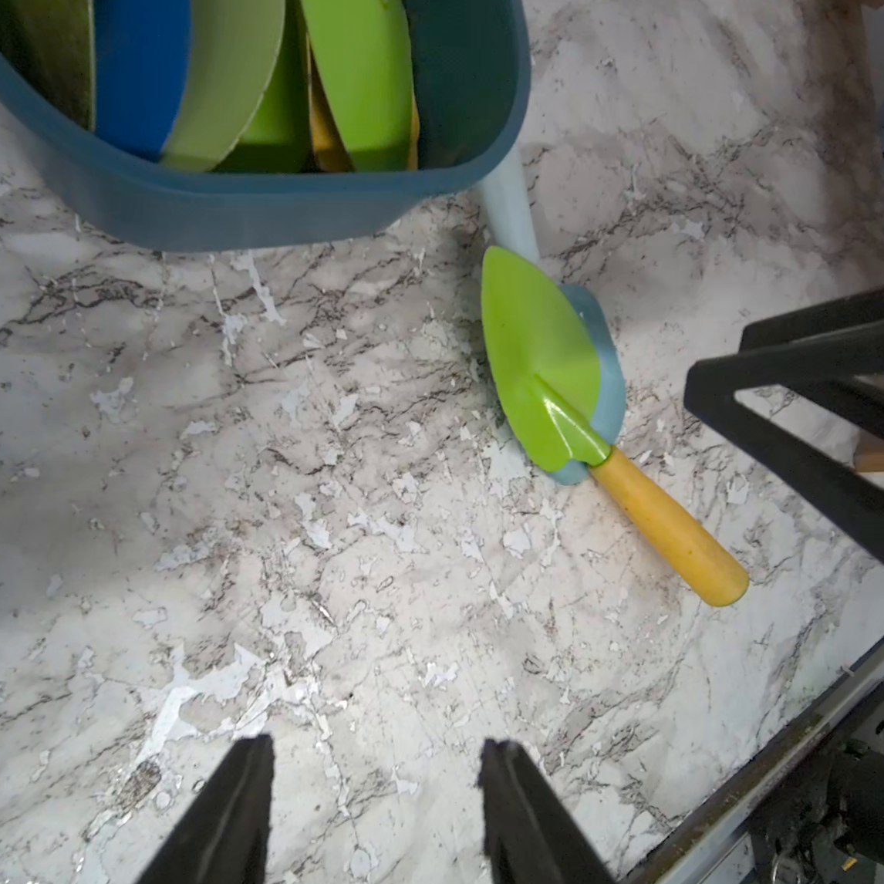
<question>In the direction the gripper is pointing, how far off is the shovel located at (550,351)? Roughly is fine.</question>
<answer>roughly 16 cm</answer>
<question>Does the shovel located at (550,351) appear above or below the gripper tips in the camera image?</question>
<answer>above</answer>
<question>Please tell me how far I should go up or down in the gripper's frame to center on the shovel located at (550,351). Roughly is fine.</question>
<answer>up 3 cm</answer>
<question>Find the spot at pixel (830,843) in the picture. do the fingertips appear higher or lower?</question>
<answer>higher</answer>
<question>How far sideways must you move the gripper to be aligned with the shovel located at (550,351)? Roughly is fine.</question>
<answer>right 8 cm</answer>
